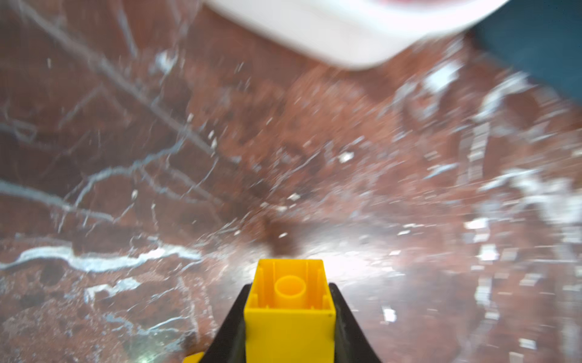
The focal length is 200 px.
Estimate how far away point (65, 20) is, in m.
0.116
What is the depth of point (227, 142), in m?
0.129
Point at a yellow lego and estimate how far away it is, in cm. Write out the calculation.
Location: (279, 342)
Edge pixels: (243, 311), (335, 311)
Size in the image = 335 - 243 = 92 px
Physical size: about 3.2 cm
Depth = focal length * physical size / size in the image = 200 * 3.2 / 92 = 7.0 cm
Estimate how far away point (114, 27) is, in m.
0.118
